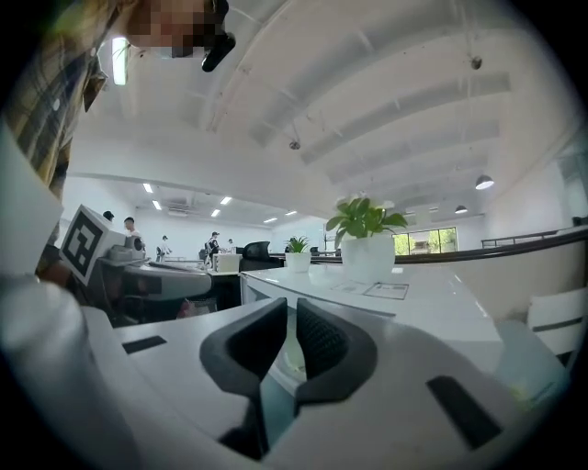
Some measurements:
Next: the point at (291, 274) or the point at (312, 146), which is closer to the camera?
=> the point at (291, 274)
What depth does the camera see the point at (320, 104) at?
=> around 2.06 m
Kindly provide the distance between the point at (331, 299) and the point at (312, 146).
=> around 3.89 m
Quick check: how far is the point at (334, 134) from the point at (320, 104)?
=> around 0.89 m
depth from camera for the point at (272, 141)
=> around 2.91 m
Say the depth of the point at (334, 134).
=> around 2.81 m
Work out how far the point at (331, 299) is from the camera's viewpoint.
=> around 0.14 m
